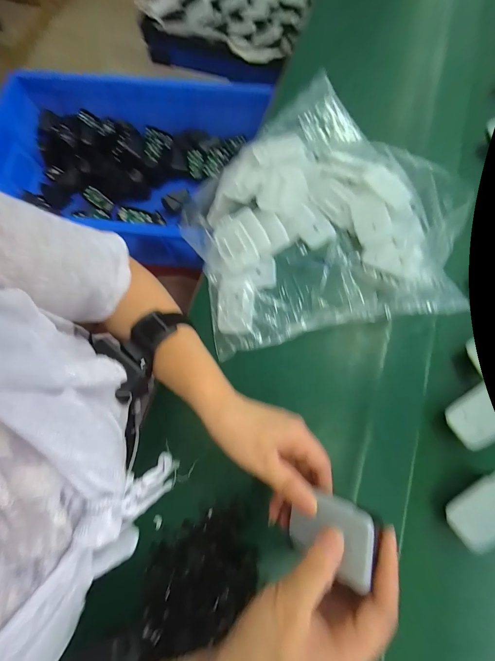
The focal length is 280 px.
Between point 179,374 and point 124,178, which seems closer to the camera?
point 179,374

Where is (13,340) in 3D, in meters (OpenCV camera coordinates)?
(-0.134, 0.006, 0.160)

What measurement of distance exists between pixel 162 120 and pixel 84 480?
2.484 feet

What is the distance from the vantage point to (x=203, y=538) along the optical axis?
0.286 metres

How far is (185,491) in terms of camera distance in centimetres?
31.9

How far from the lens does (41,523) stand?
15.8cm

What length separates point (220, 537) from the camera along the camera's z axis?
285 mm

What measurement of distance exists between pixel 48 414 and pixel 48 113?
81.0 cm

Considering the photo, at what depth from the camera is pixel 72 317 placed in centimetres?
24.1

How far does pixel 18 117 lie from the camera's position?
0.630 meters

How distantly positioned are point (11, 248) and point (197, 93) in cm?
60.5

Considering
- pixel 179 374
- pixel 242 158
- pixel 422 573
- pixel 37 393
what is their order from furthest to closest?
pixel 242 158
pixel 422 573
pixel 179 374
pixel 37 393

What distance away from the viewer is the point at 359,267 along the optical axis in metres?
0.359

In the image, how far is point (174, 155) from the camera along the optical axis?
2.265 ft

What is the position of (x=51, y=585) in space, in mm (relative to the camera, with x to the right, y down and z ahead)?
(-111, 144, 159)

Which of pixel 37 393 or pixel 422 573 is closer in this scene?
pixel 37 393

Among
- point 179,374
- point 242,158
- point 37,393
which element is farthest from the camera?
point 242,158

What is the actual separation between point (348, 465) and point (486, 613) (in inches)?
6.45

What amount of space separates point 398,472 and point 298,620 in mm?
213

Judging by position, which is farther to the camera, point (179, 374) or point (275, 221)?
point (275, 221)

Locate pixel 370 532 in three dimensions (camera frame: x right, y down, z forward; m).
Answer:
(0.083, 0.136, 0.188)

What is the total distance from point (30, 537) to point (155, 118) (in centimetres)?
78.4

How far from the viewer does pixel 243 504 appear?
29.3 centimetres
